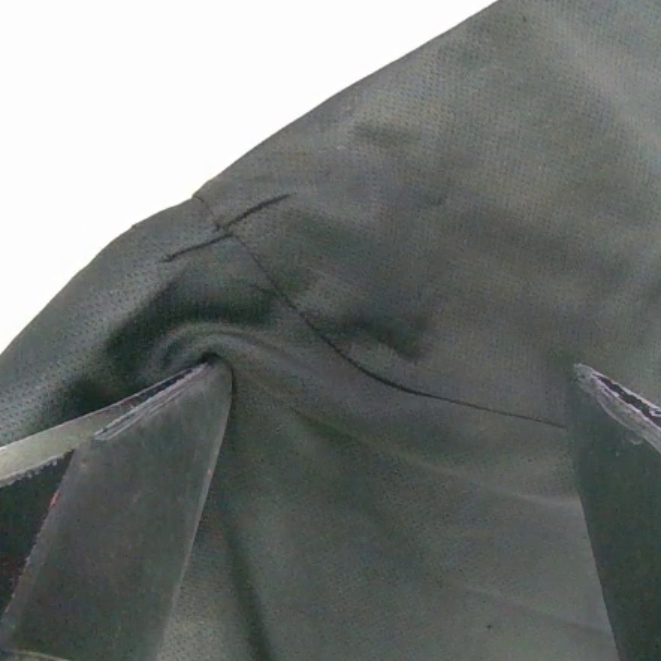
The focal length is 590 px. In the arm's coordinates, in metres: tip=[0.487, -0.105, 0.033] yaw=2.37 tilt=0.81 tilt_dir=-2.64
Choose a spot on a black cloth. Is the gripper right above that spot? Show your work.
Black cloth: at (558, 189)
Going straight down, the gripper lands at: (388, 369)
Offset right in the image ≈ 0.045 m
Offset up in the image ≈ 0.048 m
Image right, in the arm's axes = (cos(yaw), sin(yaw)) = (cos(2.37), sin(2.37)) = (-0.717, 0.697)
Image up, in the arm's axes = (-sin(yaw), cos(yaw)) = (-0.697, -0.717)
Move = offset right · image right + offset up · image up = 0.045 · (-0.717, 0.697) + 0.048 · (-0.697, -0.717) = (-0.066, -0.003) m
Goal = tip + move = (0.487, -0.105) + (-0.066, -0.003) = (0.421, -0.108) m
Distance to move = √((-0.066)² + (-0.003)²) = 0.066 m
Lined up (within 0.02 m)? 0.066 ≥ 0.02, so no
